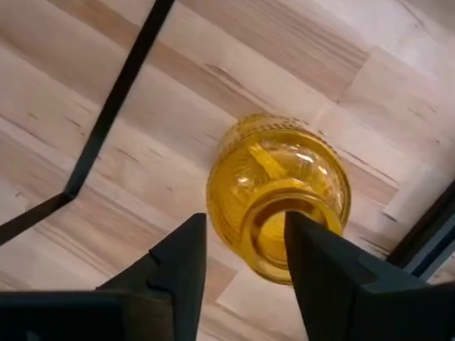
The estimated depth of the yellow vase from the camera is 0.123 m.
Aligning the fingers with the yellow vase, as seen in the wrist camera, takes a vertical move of 0.012 m up.
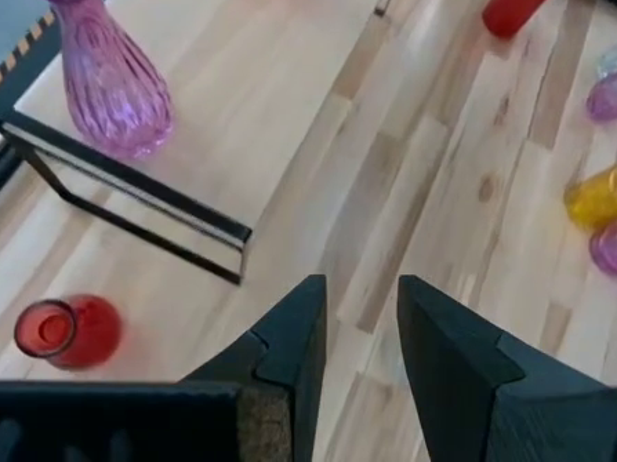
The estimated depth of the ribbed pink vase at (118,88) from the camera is 0.278 m.
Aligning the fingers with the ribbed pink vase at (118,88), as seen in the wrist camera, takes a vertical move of 0.036 m up.
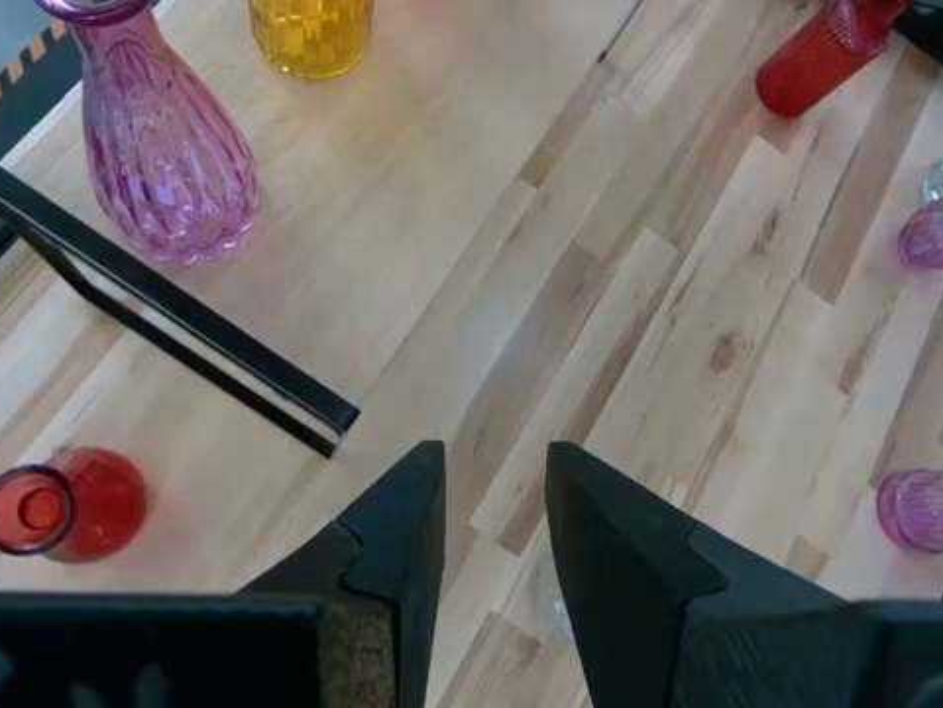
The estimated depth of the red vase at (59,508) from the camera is 0.315 m.
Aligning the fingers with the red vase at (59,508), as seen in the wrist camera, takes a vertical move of 0.122 m down.
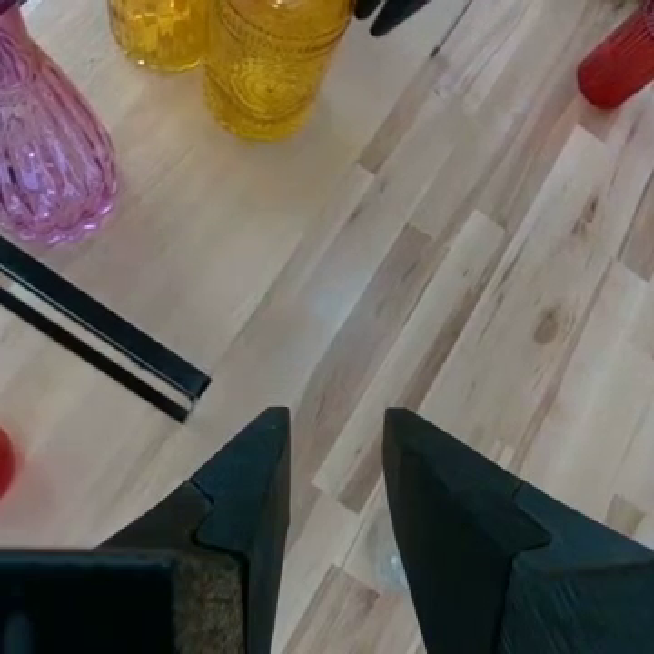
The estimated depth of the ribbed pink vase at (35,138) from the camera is 0.238 m.
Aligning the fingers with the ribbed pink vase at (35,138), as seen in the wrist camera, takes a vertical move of 0.048 m up.
